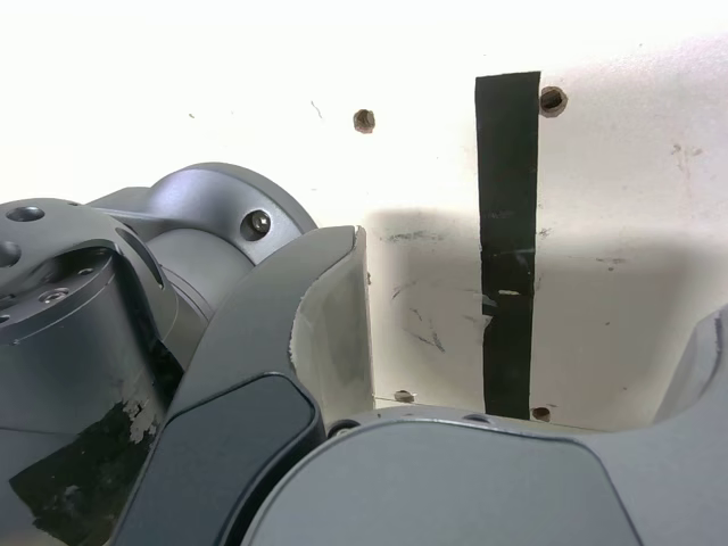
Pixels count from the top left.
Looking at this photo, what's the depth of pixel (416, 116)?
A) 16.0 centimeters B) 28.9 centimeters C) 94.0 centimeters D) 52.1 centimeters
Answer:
A)
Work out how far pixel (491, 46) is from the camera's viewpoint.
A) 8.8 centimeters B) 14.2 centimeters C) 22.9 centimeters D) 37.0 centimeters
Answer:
B)
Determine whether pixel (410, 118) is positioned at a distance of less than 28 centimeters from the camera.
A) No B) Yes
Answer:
B)
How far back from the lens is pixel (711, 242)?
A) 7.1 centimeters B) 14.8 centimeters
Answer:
B)
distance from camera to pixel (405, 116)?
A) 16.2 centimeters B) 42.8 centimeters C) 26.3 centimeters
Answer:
A)
